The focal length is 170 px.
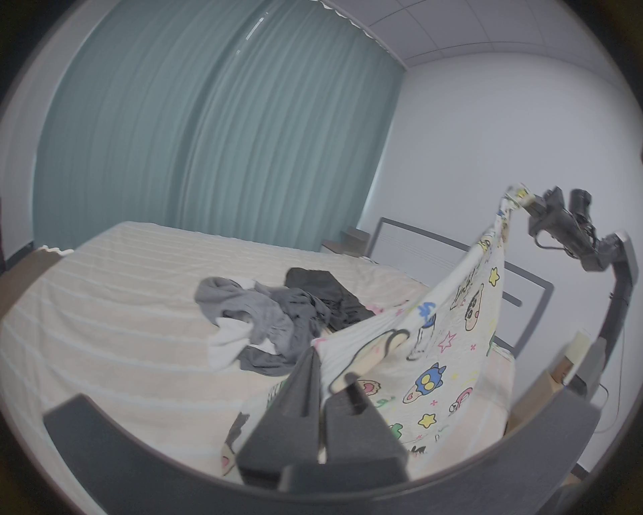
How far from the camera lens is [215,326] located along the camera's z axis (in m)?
0.375

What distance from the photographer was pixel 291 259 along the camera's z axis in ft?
3.403

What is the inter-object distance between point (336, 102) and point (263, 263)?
60.51 inches

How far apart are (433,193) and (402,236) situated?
45.3cm

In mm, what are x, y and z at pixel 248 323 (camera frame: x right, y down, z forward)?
(-155, 141, 343)

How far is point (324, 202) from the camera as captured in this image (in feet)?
5.267

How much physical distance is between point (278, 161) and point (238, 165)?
31.3cm

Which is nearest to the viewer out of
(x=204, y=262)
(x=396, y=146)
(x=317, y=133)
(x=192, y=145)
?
(x=204, y=262)

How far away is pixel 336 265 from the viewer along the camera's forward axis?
1.198 metres

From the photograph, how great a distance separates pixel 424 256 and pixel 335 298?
1.018m

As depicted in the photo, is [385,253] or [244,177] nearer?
[244,177]

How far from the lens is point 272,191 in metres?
1.339

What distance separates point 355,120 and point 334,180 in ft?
2.200

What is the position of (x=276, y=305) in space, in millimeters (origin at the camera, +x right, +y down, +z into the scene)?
(-108, 115, 402)

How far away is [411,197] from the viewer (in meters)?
1.406

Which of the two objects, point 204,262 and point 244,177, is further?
point 244,177

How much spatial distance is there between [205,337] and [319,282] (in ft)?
1.277

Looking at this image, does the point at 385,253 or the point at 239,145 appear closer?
the point at 239,145

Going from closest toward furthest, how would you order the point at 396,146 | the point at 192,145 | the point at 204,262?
the point at 204,262 < the point at 192,145 < the point at 396,146

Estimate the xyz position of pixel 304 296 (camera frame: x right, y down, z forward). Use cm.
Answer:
(-4.6, 10.7, 47.0)

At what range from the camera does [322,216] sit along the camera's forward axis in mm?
1666

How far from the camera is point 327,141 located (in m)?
1.385

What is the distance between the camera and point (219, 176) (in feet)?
3.582
